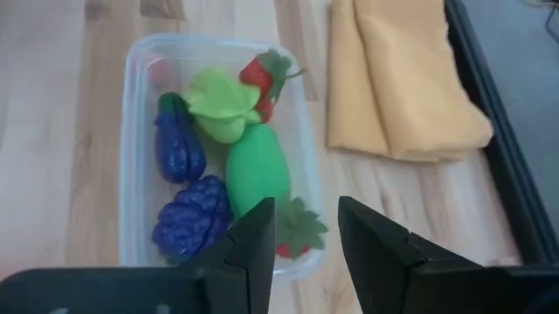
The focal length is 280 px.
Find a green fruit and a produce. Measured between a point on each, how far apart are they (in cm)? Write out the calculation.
Green fruit: at (257, 171), depth ≈ 19.2 cm
Produce: at (179, 152), depth ≈ 19.0 cm
Gap across the image ≈ 5.4 cm
Depth gap = 19.2 − 19.0 = 0.2 cm
Distance = √(gap across the image² + depth gap²) = √(5.4² + 0.2²) = 5.4 cm
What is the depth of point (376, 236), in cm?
7.2
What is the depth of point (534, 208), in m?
0.29
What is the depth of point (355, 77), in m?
0.28
